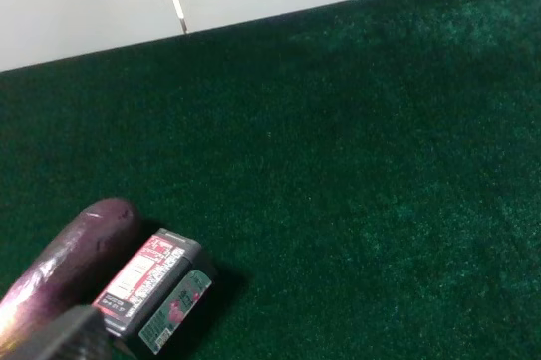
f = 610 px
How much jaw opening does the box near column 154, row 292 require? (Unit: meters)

0.056 meters.

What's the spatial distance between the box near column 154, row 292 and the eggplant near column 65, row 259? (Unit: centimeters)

7.9 centimeters.

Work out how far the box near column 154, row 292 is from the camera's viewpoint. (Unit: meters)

0.396 meters.

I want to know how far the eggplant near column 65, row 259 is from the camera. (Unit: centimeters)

42.6 centimeters.

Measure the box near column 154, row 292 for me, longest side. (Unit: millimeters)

81 millimeters.

